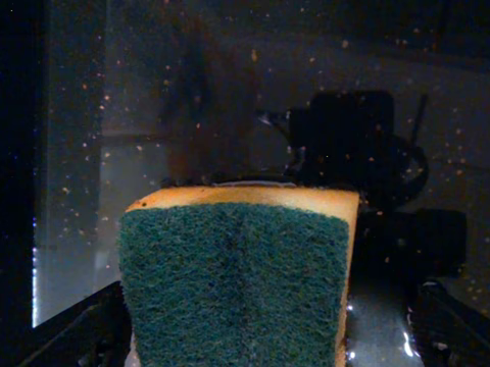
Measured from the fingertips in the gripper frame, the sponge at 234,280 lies 0.8cm left, 1.9cm up and 1.2cm back.
